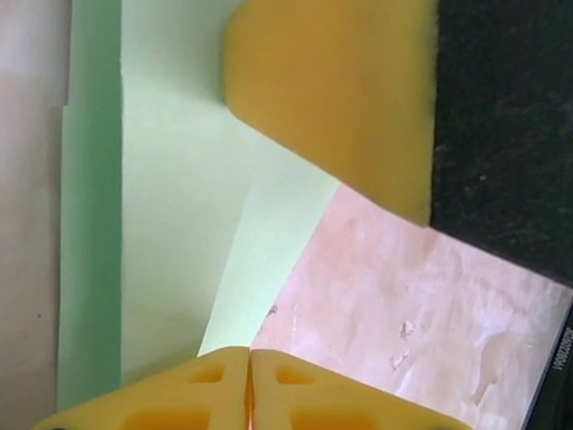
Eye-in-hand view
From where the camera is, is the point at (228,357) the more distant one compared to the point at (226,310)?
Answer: No
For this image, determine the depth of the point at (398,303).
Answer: 18.2 cm
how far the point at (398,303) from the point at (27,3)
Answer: 14.3 cm
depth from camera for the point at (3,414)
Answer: 7.8 cm
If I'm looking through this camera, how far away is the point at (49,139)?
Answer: 8.0 cm
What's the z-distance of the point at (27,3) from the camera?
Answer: 7.5 cm
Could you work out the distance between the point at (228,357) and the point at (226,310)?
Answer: 2.6 cm
